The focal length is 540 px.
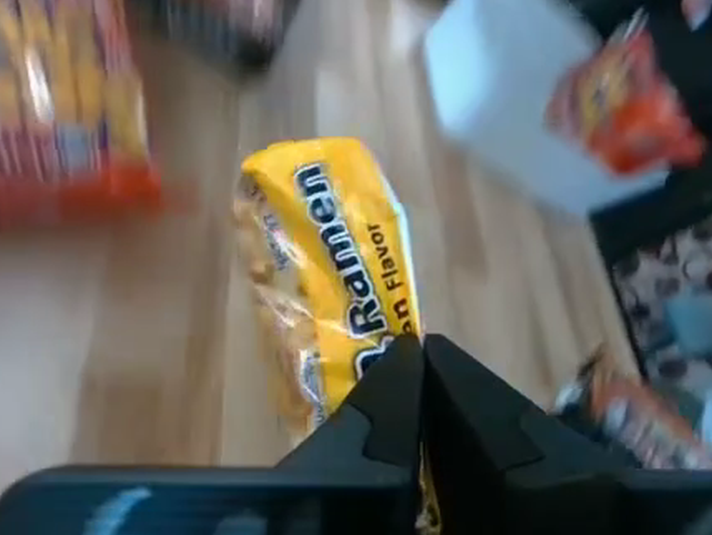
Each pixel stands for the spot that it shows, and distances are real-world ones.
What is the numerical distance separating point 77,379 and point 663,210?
2.465 m

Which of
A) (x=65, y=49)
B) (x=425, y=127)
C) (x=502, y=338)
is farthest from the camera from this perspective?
(x=425, y=127)

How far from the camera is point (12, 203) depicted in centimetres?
14.6

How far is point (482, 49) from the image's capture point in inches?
13.88

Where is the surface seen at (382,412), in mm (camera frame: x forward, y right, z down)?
(71, 4, 19)

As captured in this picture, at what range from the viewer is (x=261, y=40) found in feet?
0.767

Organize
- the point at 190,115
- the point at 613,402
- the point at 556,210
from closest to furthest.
the point at 190,115 < the point at 613,402 < the point at 556,210

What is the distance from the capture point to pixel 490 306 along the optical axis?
32.0 centimetres

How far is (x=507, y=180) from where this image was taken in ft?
1.356

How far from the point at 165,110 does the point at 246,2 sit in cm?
5.8

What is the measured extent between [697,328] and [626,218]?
1.646 metres

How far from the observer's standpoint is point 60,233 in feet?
0.557

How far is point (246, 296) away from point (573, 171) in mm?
297

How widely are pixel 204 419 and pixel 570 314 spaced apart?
0.298 meters

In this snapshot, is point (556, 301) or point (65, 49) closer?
point (65, 49)

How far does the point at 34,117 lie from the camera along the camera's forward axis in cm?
14.6

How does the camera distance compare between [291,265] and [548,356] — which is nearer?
[291,265]

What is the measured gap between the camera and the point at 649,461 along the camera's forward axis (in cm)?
24.5

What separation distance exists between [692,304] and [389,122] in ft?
2.523

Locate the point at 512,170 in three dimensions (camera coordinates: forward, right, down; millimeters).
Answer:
(401, 118, -73)

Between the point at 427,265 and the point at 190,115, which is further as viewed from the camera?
the point at 427,265

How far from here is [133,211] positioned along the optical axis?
0.569 feet

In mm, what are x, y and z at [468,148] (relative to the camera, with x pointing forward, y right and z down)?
(386, 82, -86)
